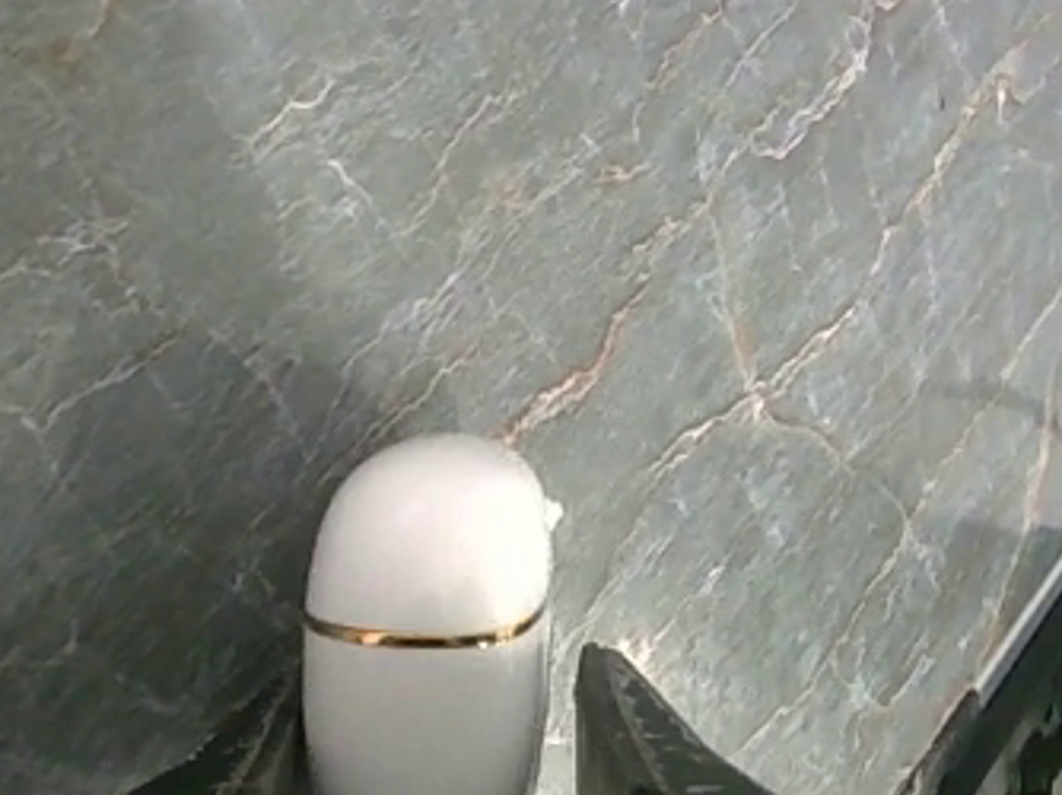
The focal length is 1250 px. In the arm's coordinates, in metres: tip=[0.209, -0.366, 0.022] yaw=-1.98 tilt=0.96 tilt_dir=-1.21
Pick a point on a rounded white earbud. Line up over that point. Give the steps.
Rounded white earbud: at (427, 634)
Going straight down, the gripper lands at: (449, 683)
Error right in the picture ≈ -0.016 m
Error up in the picture ≈ 0.015 m
Picture right, in the arm's axes = (cos(yaw), sin(yaw)) = (cos(-1.98), sin(-1.98)) = (-0.398, -0.917)
Picture up, in the arm's axes = (-sin(yaw), cos(yaw)) = (0.917, -0.398)
Move = error right × picture right + error up × picture up = -0.016 × (-0.398, -0.917) + 0.015 × (0.917, -0.398) = (0.020, 0.009) m
New position = tip + move = (0.209, -0.366) + (0.020, 0.009) = (0.229, -0.357) m
Distance to move = √(0.020² + 0.009²) = 0.022 m
Lined up to begin with (within 0.02 m)? 0.022 ≥ 0.02, so no
